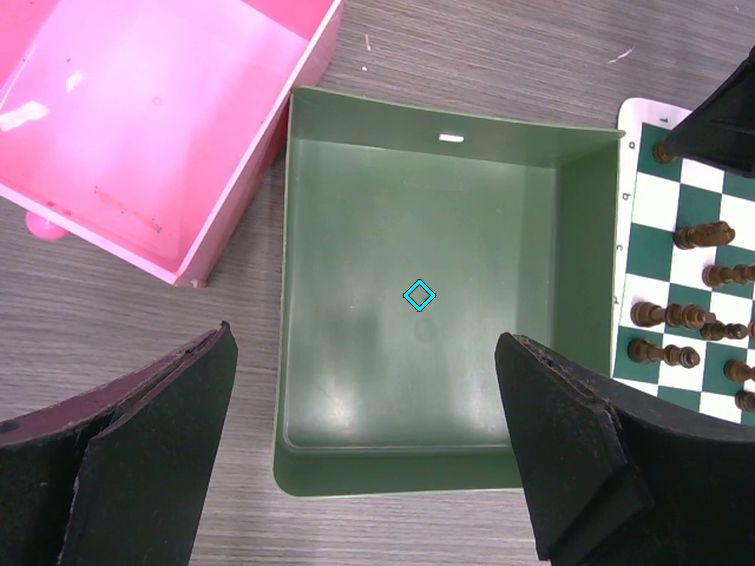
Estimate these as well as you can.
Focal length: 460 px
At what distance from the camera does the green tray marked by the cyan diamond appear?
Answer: approximately 29.2 centimeters
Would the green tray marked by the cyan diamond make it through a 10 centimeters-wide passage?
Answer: no
